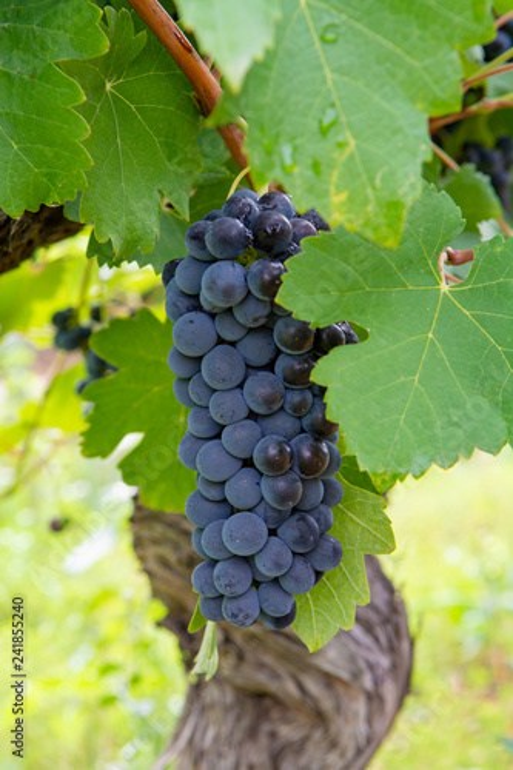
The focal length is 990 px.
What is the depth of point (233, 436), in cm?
36.2
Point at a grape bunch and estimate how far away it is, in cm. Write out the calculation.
Position in the image: (251, 415)
Opposite edges: (236, 193), (270, 627)
Span in pixels = sqrt((270 - 236)^2 + (627 - 193)^2) = 435 px
Real span: about 15.9 cm
Distance = focal length * real span / span in pixels = 990 * 15.9 / 435 = 36.2 cm
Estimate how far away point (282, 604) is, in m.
0.363
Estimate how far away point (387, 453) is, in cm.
35.0
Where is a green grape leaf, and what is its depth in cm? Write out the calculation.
Position in the image: (134, 137)
Opposite edges: (125, 11), (134, 248)
Span in pixels = sqrt((134 - 125)^2 + (248 - 11)^2) = 237 px
Real span: about 9.4 cm
Distance = focal length * real span / span in pixels = 990 * 9.4 / 237 = 39.3 cm
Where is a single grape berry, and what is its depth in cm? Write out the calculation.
Position in the image: (227, 237)
Opposite edges: (205, 239), (250, 236)
Span in pixels = sqrt((250 - 205)^2 + (239 - 236)^2) = 45 px
Real span: about 1.6 cm
Distance = focal length * real span / span in pixels = 990 * 1.6 / 45 = 35.2 cm
